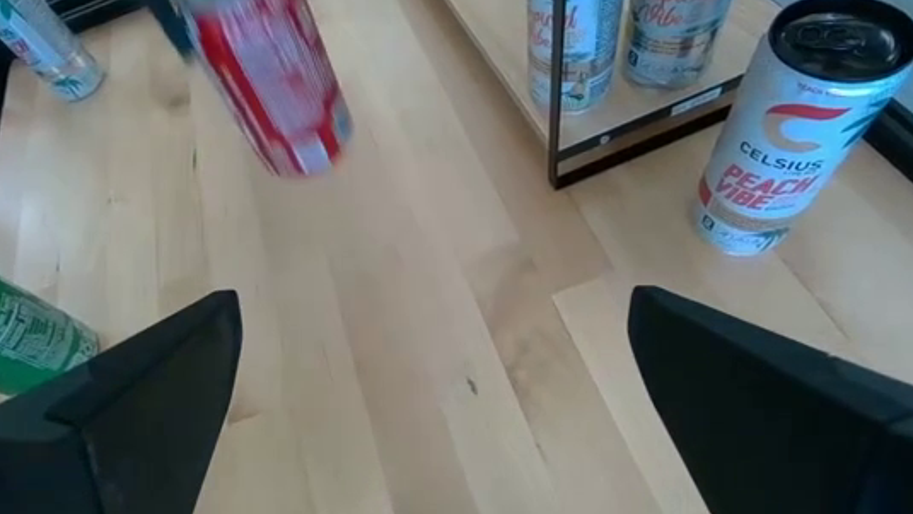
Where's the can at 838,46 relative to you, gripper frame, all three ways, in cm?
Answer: 18.8 cm right; 4.3 cm up; 15.6 cm forward
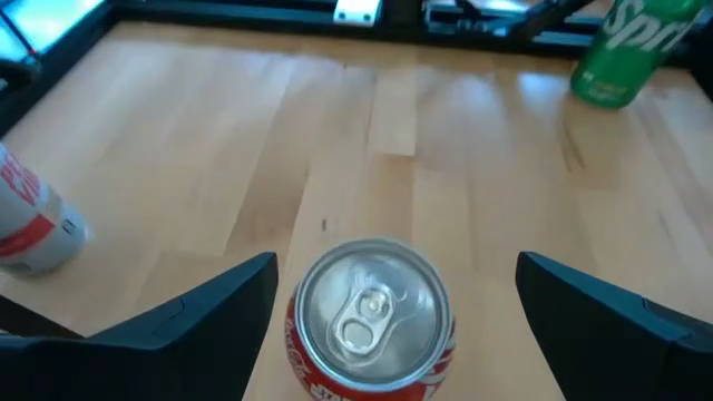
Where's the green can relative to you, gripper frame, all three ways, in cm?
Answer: 23.6 cm right; 9.6 cm up; 24.5 cm forward
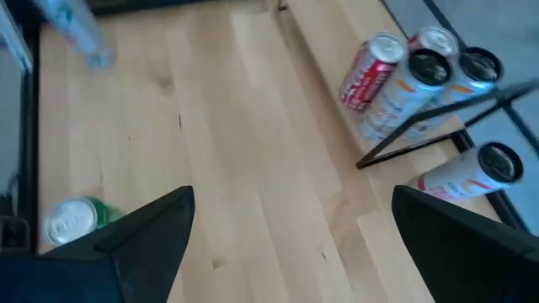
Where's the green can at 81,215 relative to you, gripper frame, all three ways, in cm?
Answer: 21.9 cm left; 11.7 cm down; 16.1 cm forward
